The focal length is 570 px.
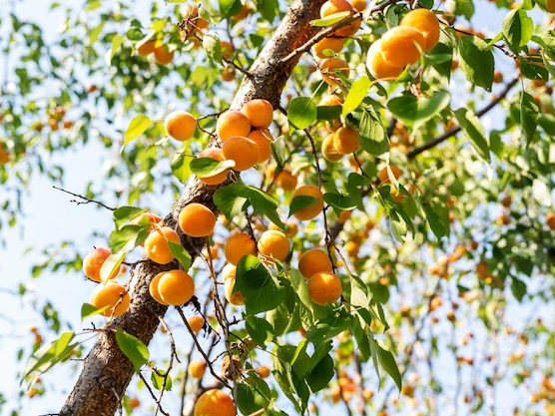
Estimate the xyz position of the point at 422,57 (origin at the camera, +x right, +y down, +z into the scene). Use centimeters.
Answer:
(16, -17, 63)

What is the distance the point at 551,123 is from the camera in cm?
213

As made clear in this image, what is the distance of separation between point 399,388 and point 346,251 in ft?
6.62

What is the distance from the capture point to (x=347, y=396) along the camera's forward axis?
13.3ft

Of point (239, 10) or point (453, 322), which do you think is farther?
point (453, 322)

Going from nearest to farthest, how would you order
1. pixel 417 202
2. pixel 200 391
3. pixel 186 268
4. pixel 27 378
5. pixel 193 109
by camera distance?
1. pixel 27 378
2. pixel 186 268
3. pixel 417 202
4. pixel 200 391
5. pixel 193 109

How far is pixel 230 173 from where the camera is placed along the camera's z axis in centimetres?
96

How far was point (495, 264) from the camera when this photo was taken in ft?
7.86

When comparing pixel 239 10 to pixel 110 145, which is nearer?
pixel 239 10

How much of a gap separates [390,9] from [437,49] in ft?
0.48

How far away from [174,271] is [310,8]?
2.16ft

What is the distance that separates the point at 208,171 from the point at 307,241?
151 centimetres

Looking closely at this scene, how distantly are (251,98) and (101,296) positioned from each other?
47 cm

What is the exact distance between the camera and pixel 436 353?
359cm

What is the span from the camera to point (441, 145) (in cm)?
398

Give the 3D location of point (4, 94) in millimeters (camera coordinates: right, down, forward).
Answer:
(-1737, -724, 3588)

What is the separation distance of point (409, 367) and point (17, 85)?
134 inches

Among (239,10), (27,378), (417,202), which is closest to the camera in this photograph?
(27,378)

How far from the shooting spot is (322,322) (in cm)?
83

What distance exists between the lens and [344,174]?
213 centimetres

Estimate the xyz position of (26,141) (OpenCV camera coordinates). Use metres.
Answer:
(-1.67, -0.44, 3.74)

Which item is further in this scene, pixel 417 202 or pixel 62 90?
pixel 62 90

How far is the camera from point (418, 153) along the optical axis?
2408 mm
